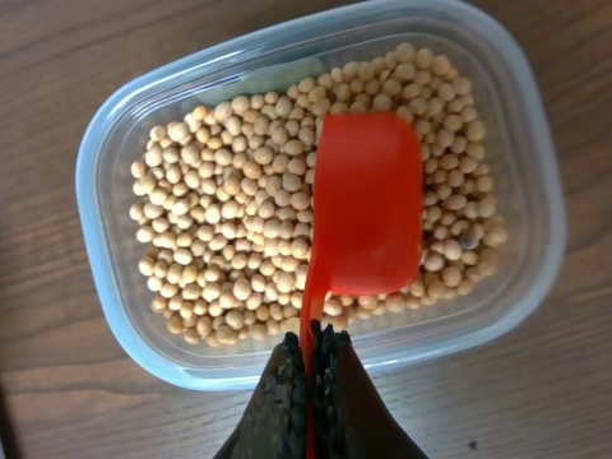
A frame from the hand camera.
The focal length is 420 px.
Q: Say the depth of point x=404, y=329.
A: It's 0.14 meters away.
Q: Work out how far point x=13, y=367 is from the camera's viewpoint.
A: 0.24 meters, roughly.
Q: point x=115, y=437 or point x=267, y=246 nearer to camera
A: point x=267, y=246
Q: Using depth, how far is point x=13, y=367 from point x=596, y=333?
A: Just about 0.31 meters.
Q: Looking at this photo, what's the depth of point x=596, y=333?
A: Approximately 0.19 meters.
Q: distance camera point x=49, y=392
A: It's roughly 0.24 meters from the lens.
